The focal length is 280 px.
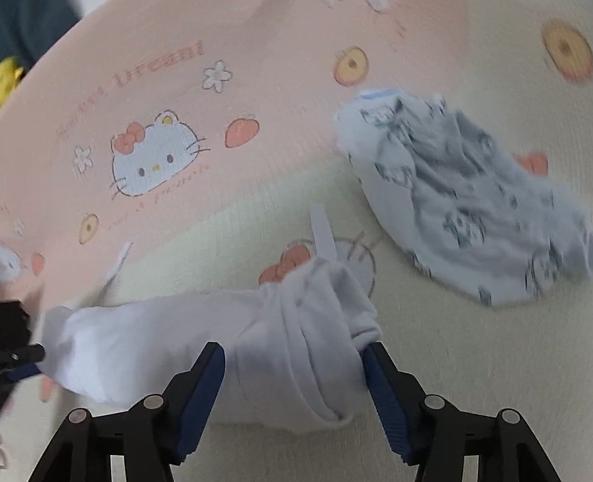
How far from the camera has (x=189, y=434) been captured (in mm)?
62

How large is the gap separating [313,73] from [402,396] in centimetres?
45.1

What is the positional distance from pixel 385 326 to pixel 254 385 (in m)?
0.082

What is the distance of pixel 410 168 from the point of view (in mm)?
189

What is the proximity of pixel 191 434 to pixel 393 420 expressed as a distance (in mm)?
62

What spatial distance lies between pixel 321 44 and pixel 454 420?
0.480 metres

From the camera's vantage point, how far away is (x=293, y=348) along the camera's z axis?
0.346 ft

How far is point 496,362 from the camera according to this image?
11.0 cm

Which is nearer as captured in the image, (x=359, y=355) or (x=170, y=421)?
(x=170, y=421)

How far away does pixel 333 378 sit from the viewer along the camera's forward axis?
99 mm

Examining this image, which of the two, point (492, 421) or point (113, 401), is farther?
point (113, 401)

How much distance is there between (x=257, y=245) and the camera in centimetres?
22.2

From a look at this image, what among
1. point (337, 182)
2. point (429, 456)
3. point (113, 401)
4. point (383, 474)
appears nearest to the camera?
point (429, 456)

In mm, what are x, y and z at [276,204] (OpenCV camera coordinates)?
(-18, -32, 244)

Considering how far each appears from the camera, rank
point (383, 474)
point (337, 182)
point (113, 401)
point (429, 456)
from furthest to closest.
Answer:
1. point (337, 182)
2. point (113, 401)
3. point (383, 474)
4. point (429, 456)

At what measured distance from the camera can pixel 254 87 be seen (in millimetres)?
387

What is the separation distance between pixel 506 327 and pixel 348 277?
100mm

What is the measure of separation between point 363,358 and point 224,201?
22.4 centimetres

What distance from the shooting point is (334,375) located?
99mm

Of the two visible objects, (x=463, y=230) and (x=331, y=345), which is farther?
(x=463, y=230)

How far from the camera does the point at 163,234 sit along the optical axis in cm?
29.2

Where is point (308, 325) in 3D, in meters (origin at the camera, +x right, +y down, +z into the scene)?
(0.005, 0.034, 0.110)

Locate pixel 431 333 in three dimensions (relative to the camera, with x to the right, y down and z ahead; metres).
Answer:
(0.075, 0.050, 0.135)
